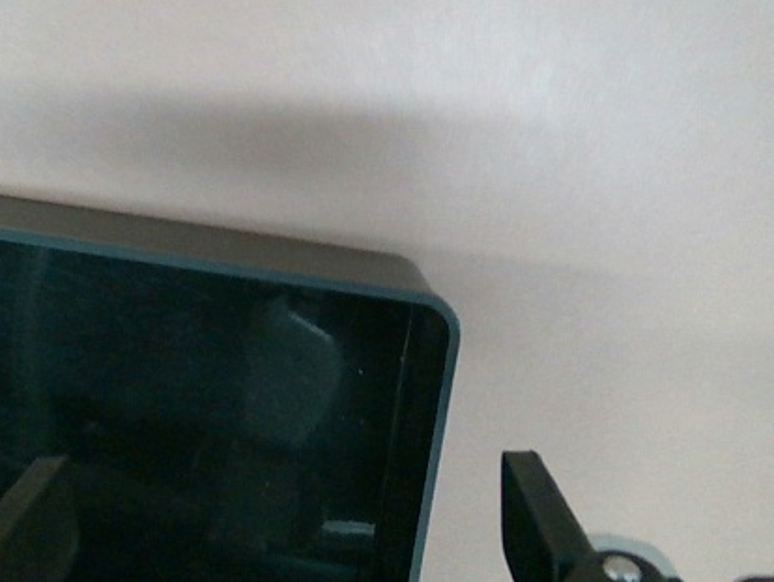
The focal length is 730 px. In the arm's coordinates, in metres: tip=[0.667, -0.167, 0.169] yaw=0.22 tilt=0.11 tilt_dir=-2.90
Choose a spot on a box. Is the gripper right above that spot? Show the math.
Box: pixel (240, 390)
Going straight down, the gripper lands at: (350, 288)
Gap right in the picture ~ -0.053 m
Gap up in the picture ~ -0.051 m
Picture right, in the arm's axes = (cos(yaw), sin(yaw)) = (cos(0.22), sin(0.22)) = (0.976, 0.218)
Picture up, in the arm's axes = (-sin(yaw), cos(yaw)) = (-0.218, 0.976)
Move = gap right * picture right + gap up * picture up = -0.053 * (0.976, 0.218) + (-0.051) * (-0.218, 0.976) = (-0.041, -0.061) m
Target = tip + move = (0.667, -0.167) + (-0.041, -0.061) = (0.626, -0.228) m
Length of the move = sqrt((-0.041)**2 + (-0.061)**2) = 0.073 m
Lined up (within 0.02 m)? 0.073 >= 0.02, so no
